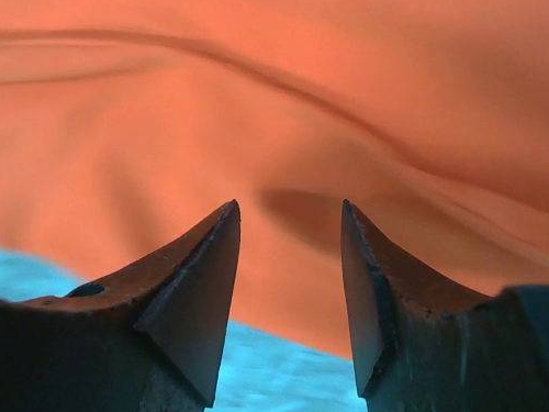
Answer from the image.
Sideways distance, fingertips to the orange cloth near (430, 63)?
4.7 cm right.
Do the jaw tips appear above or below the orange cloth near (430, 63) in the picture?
Below.
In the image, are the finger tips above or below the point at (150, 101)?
Below.
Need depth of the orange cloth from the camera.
14.2 cm.
